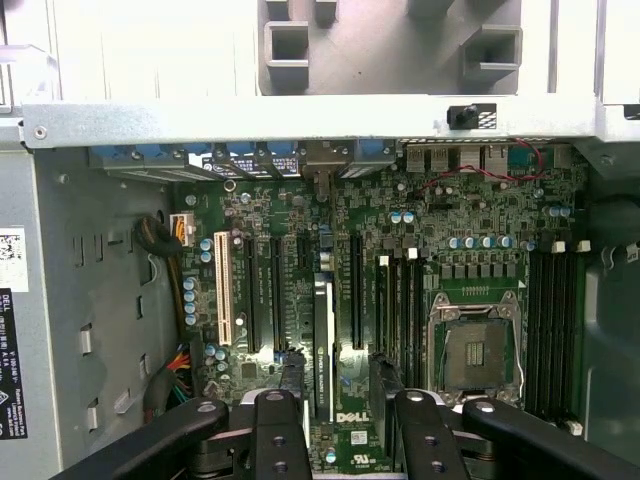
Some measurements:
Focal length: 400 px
Which is the far one, the spot at (x=328, y=269) or the spot at (x=346, y=339)?
Answer: The spot at (x=346, y=339)
What's the distance to the gpu at pixel (x=320, y=341) from the camera position? (in m)
Answer: 0.241 m
Along the viewing direction, how far away is the CPU socket at pixel (x=478, y=345)? (in m)
Answer: 0.318 m
